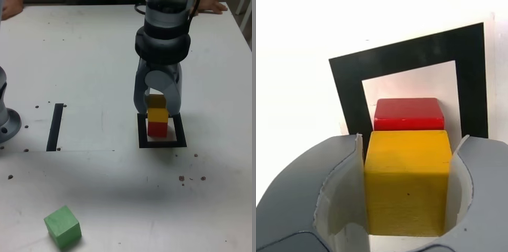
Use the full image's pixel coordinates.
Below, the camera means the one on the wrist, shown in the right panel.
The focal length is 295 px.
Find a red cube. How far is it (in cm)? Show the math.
Position in the image: (408, 113)
Opposite edges: (375, 114), (443, 114)
Span in the image = 443 − 375 = 68 px
True span ≈ 3.9 cm
Distance = focal length × true span ÷ span in the image = 295 × 3.9 ÷ 68 = 16.9 cm
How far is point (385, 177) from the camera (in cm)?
12.3
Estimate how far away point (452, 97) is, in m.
0.20
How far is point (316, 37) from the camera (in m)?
0.19
